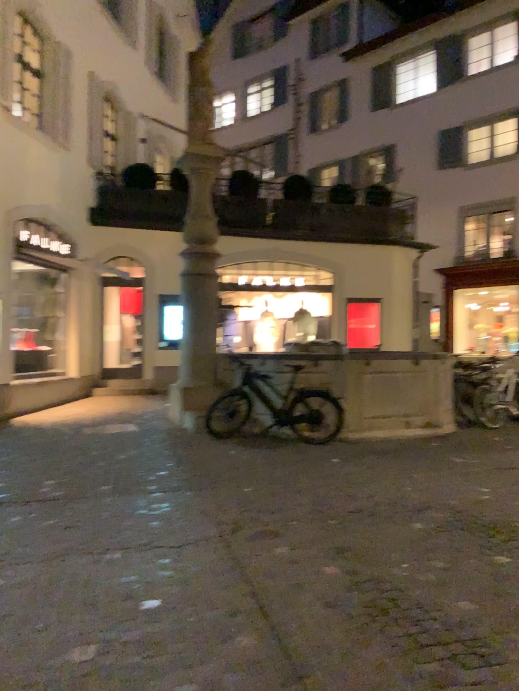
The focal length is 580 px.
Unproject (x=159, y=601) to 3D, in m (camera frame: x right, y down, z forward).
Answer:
(-0.49, 1.30, 2.82)

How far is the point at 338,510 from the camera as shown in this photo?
14.5 ft

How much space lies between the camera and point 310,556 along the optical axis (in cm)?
345

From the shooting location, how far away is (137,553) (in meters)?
3.48

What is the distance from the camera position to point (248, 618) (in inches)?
105

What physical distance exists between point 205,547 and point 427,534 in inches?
58.3

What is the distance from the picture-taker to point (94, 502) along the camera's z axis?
460 cm

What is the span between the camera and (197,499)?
15.4 ft

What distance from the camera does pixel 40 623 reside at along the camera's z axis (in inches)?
103

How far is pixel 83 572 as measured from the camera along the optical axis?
10.5ft

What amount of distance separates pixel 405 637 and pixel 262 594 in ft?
2.43

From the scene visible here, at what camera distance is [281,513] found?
14.3 ft

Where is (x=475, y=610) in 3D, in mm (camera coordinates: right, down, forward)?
(1047, 1313, 2771)

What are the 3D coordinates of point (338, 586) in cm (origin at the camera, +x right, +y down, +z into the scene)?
(42, 130, 303)
